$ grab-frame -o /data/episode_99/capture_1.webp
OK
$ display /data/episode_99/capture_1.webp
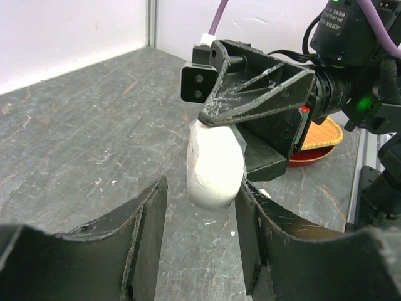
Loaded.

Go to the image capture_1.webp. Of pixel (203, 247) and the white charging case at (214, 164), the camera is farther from pixel (203, 247).
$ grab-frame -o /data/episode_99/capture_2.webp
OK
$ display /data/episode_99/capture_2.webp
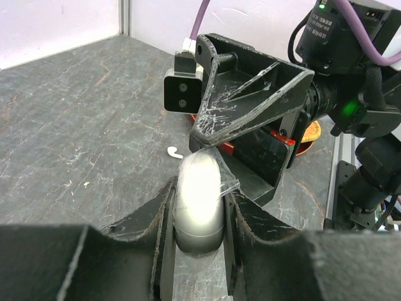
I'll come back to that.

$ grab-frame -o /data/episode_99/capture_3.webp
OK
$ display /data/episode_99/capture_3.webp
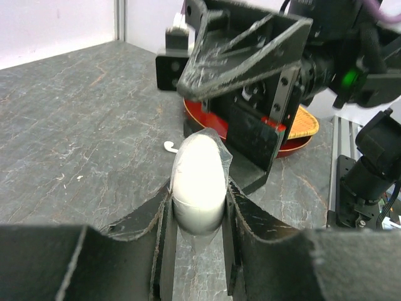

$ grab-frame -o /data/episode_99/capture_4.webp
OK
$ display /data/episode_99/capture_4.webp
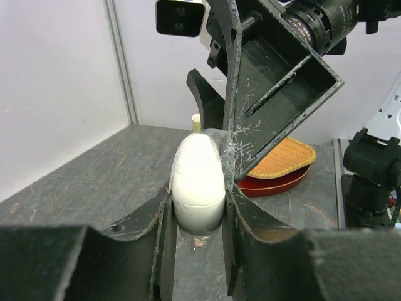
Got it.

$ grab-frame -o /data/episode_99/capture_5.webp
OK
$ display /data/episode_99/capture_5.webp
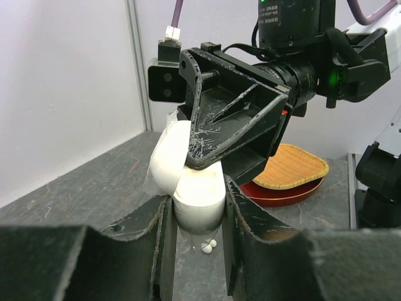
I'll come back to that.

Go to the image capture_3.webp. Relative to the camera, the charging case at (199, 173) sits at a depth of 10.6 cm.
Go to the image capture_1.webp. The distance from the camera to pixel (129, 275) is 7.5 cm.
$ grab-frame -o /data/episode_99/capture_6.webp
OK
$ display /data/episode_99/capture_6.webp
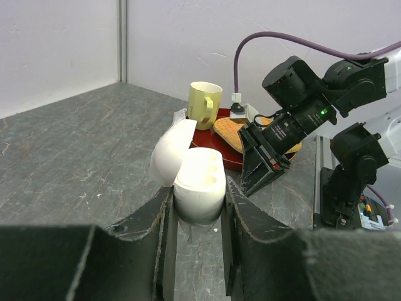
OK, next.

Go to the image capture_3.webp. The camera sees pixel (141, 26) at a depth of 78.4 cm.
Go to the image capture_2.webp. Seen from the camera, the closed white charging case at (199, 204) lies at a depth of 11.4 cm.
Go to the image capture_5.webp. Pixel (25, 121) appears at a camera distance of 60.8 cm.
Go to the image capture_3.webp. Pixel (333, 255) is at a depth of 3.2 cm.
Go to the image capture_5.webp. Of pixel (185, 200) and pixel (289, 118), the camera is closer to pixel (185, 200).
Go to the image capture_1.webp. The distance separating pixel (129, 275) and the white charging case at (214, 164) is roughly 5.8 cm.
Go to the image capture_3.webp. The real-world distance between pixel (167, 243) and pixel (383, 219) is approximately 44.1 cm.
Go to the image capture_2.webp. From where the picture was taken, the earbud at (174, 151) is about 44.5 cm away.
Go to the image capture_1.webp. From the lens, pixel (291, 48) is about 64.9 cm away.
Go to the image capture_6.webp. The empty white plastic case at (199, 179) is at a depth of 11.3 cm.
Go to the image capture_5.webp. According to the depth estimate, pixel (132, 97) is 92.3 cm from the camera.
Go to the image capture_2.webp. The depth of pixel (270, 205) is 41.0 cm.
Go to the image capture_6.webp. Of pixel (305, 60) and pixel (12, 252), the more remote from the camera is pixel (305, 60).
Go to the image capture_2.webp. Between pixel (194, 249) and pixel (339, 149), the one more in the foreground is pixel (194, 249).
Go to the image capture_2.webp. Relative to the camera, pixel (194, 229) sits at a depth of 11.3 cm.
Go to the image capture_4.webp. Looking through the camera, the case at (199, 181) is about 10.5 cm away.
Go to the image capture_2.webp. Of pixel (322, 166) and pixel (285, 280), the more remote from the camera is pixel (322, 166).
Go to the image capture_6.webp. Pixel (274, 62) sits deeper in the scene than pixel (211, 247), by 36.3 cm.
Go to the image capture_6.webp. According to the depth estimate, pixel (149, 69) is 88.8 cm from the camera.
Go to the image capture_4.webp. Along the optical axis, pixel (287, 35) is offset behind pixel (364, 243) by 10.5 cm.
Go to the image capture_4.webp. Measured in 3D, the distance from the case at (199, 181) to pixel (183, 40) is 75.4 cm.
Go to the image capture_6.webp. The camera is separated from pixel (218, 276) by 32.5 cm.
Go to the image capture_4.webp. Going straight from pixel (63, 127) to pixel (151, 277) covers 77.9 cm.
